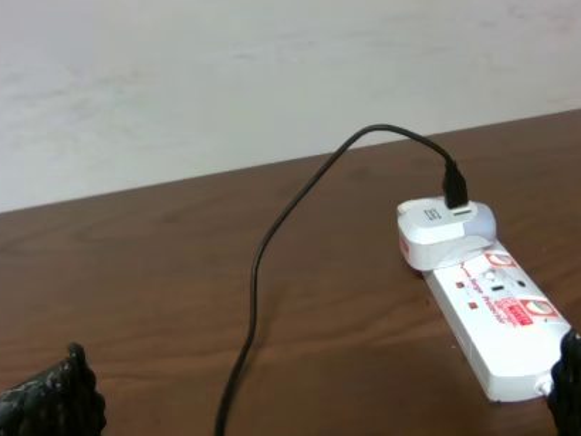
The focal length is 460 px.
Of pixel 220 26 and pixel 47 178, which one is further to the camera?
pixel 47 178

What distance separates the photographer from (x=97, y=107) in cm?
57.8

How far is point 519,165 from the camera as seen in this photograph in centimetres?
50.2

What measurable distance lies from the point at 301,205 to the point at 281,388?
0.807 feet

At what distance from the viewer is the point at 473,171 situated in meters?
0.51

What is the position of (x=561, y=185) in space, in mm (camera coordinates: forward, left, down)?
(451, -275, -33)

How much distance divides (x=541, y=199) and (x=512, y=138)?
156mm

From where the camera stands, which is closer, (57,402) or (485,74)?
(57,402)

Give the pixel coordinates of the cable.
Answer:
(253,317)

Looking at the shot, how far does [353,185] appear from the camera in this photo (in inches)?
20.84

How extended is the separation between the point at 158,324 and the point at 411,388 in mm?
210

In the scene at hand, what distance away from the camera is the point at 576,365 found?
0.08 m

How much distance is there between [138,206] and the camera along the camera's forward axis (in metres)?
0.58

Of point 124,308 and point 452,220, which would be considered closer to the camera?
point 452,220

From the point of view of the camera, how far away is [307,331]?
34.1cm

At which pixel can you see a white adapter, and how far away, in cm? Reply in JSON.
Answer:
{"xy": [442, 229], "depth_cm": 32.5}

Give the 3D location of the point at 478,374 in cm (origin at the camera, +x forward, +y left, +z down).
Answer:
(27.3, -11.5, 9.6)

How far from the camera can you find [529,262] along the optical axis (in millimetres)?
361

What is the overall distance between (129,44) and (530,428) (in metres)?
0.54

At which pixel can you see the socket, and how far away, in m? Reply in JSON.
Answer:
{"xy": [489, 307], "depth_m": 0.288}
